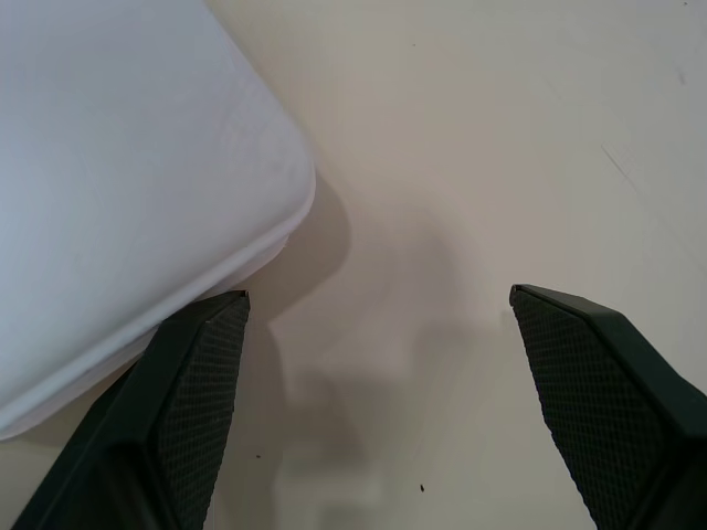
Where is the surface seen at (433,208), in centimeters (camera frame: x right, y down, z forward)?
(2.5, -1.7, 12.8)

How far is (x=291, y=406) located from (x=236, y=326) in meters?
0.035

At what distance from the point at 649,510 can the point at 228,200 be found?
0.270ft

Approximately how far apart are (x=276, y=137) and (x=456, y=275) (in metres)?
0.064

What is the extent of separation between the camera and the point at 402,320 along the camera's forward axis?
0.386ft

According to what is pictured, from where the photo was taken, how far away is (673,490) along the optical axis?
0.058 m

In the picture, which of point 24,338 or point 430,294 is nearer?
point 24,338

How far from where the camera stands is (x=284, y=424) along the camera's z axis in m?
0.103

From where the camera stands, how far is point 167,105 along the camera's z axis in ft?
0.279

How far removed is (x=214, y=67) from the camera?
0.092 metres

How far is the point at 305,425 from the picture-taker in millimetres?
104

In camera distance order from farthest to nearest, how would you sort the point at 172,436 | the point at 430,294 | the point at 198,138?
the point at 430,294 > the point at 198,138 > the point at 172,436

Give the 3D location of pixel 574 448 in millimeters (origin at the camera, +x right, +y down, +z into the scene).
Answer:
(40, 33, 76)

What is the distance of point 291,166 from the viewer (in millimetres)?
90

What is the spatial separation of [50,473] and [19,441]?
0.111 feet

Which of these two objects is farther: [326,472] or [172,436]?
[326,472]

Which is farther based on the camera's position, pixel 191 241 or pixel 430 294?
pixel 430 294

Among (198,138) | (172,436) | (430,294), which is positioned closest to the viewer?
(172,436)

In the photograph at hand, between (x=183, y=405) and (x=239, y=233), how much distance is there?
1.28 inches

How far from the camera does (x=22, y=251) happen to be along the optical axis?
0.234 feet

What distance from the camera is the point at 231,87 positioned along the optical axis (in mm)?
91

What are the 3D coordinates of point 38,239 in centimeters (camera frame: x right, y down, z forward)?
(-5.2, -0.4, 7.2)

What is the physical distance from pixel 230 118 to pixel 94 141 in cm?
2.5
